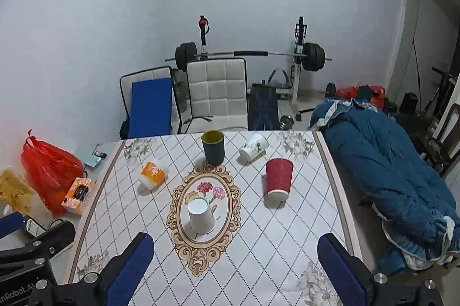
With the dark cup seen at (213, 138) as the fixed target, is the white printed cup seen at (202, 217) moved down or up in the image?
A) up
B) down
A) up
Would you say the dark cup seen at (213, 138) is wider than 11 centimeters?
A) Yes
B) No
B) No
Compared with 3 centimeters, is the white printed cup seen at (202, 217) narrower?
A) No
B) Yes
A) No
